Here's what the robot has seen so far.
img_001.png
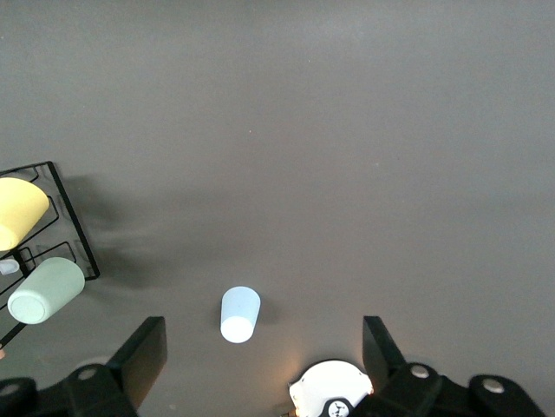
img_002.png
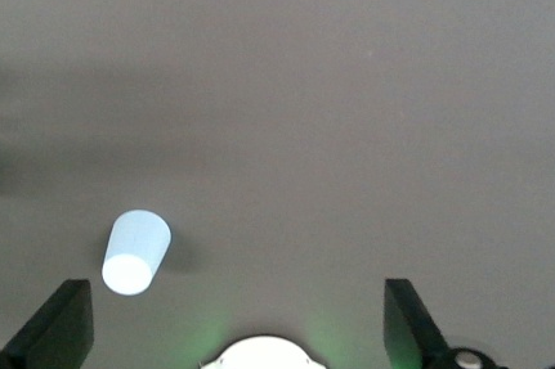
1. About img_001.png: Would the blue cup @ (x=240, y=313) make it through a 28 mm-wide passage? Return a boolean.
False
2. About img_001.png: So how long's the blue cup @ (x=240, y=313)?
107 mm end to end.
